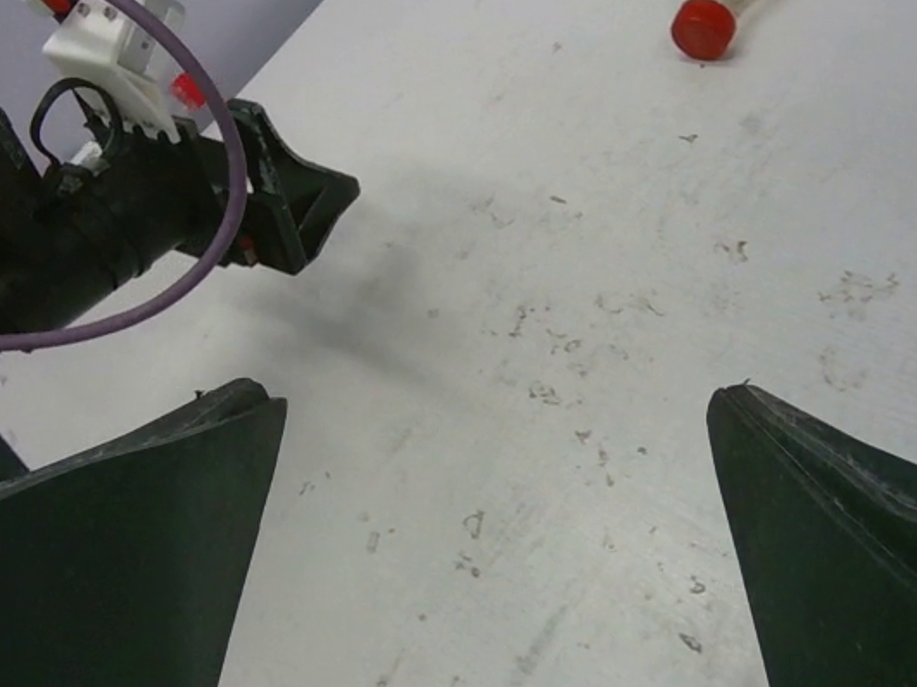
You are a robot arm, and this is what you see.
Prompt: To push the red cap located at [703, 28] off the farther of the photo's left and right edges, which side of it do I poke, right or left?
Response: Right

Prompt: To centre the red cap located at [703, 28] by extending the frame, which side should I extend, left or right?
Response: Right

